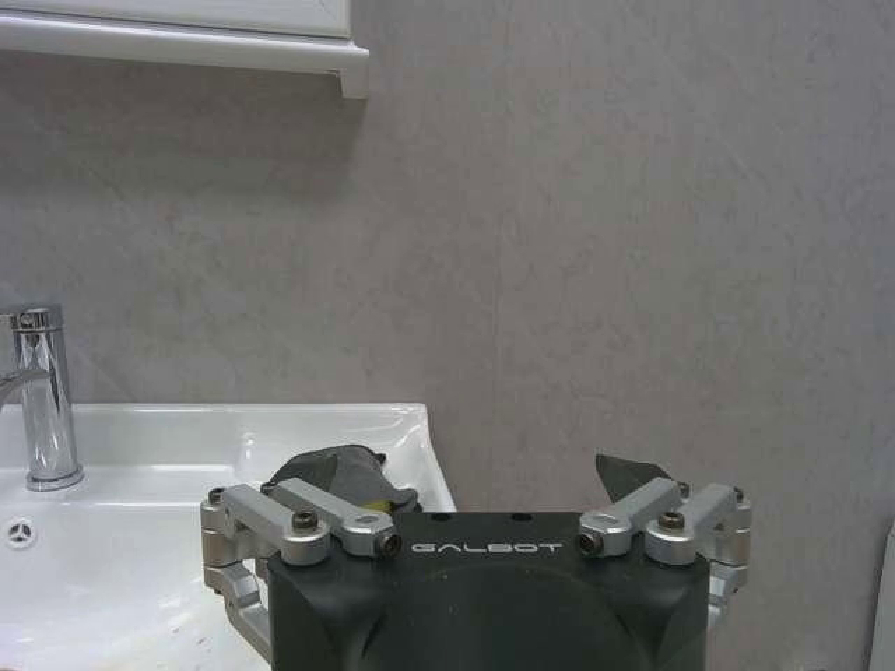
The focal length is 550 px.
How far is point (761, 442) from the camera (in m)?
0.769
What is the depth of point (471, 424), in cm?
71.3
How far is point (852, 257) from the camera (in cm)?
74.9
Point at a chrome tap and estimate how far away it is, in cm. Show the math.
Position in the image: (42, 369)
Edge pixels: (24, 307), (48, 489)
Span in the image = sqrt((48 - 24)^2 + (489 - 307)^2) = 184 px
True span ≈ 19.3 cm
Depth = focal length * true span / span in the image = 550 * 19.3 / 184 = 57.7 cm
